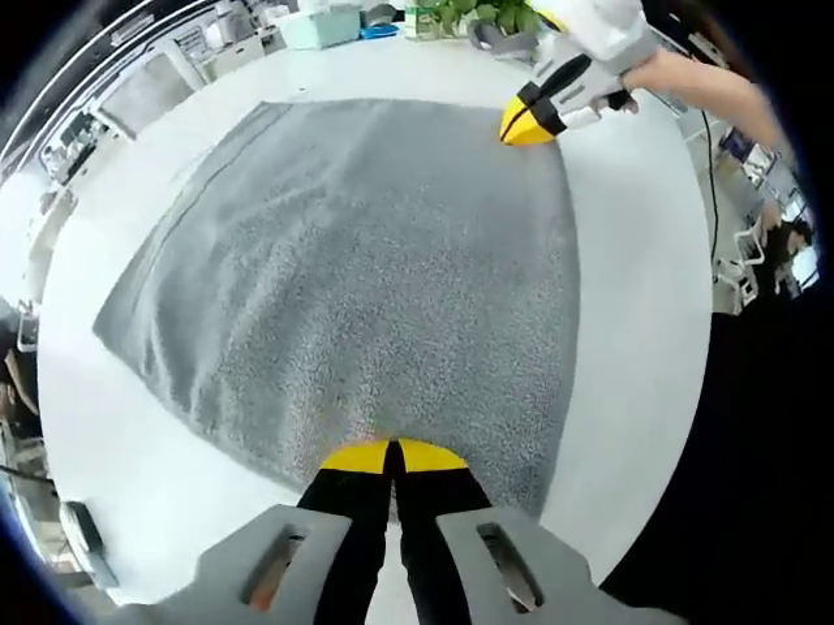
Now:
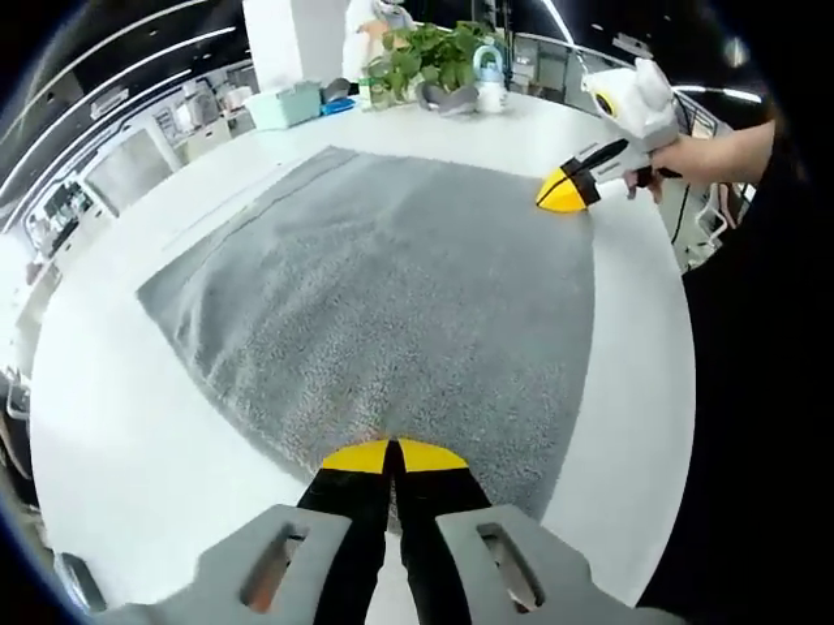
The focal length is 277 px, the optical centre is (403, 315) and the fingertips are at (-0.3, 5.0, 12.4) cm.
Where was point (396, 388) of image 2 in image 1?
[386, 388]
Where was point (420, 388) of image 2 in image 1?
[410, 382]
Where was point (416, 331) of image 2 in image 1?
[394, 316]
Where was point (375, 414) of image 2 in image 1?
[371, 419]
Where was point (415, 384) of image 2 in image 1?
[404, 379]
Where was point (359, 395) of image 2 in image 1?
[348, 400]
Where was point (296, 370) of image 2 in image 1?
[276, 386]
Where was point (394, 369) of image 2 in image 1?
[379, 365]
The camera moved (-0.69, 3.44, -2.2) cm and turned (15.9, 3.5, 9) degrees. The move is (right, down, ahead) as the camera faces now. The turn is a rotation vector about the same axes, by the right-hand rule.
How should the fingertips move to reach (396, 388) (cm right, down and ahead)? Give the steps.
Match in image 1: (386, 388)
Lens distortion: small
Without the rotation = (386, 388) rotated by (-15.9, -3.5, -9) degrees = (385, 483)
Disparity in y = 483 − 388 = 95 px
Pixels from centre = 483 − 315 = 168 px
Depth = (focal length × move down − pixels from centre × move ahead) / disparity = (277 × 3.44 − 168 × (-2.2)) / 95 = (952.88 − (-369.6)) / 95 = 1322.48 / 95 = 13.9 cm
Right of the camera = (x − centre x) × depth / focal length = (396 − 403) × 13.9 / 277 = -0.4 cm
Down from the camera = (y − centre y) × depth / focal length = (388 − 315) × 13.9 / 277 = 3.7 cm
Offset = (right, down, depth) − fingertips = (-0.4, 3.7, 13.9) − (-0.3, 5.0, 12.4) = (-0.1, -1.3, 1.5) cm
Between the fingers? maybe
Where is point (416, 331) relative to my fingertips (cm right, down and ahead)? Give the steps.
Match in image 1: (394, 316)
Lens distortion: small
Without the rotation = (394, 316) rotated by (-15.9, -3.5, -9) degrees = (383, 398)
Disparity in y = 398 − 331 = 67 px
Pixels from centre = 398 − 315 = 83 px
Depth = (focal length × move down − pixels from centre × move ahead) / disparity = (277 × 3.44 − 83 × (-2.2)) / 67 = (952.88 − (-182.6)) / 67 = 1135.48 / 67 = 16.9 cm
Right of the camera = (x − centre x) × depth / focal length = (416 − 403) × 16.9 / 277 = 0.8 cm
Down from the camera = (y − centre y) × depth / focal length = (331 − 315) × 16.9 / 277 = 1.0 cm
Offset = (right, down, depth) − fingertips = (0.8, 1.0, 16.9) − (-0.3, 5.0, 12.4) = (1.1, -4.0, 4.5) cm
Between the fingers? no
